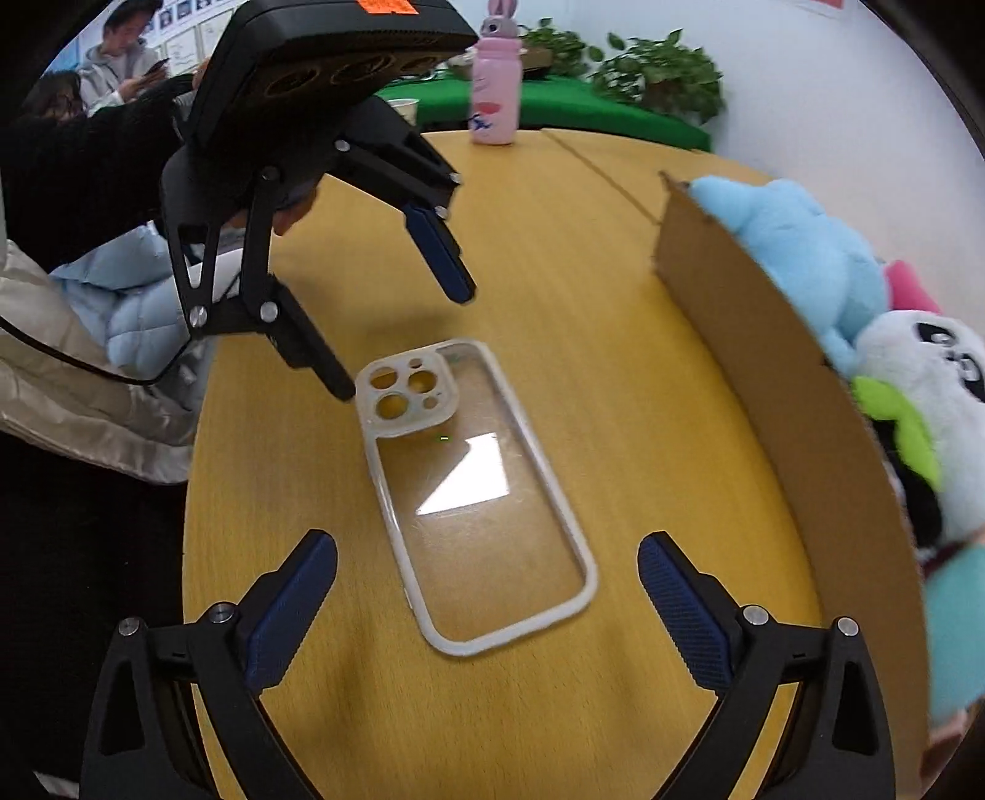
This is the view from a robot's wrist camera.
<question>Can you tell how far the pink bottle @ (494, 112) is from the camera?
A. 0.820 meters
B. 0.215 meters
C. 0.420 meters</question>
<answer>C. 0.420 meters</answer>
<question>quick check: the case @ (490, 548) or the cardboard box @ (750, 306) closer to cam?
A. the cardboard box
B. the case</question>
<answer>B. the case</answer>
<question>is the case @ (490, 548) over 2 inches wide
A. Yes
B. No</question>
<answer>A. Yes</answer>
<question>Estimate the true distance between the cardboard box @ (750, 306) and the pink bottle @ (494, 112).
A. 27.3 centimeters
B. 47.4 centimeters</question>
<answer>B. 47.4 centimeters</answer>
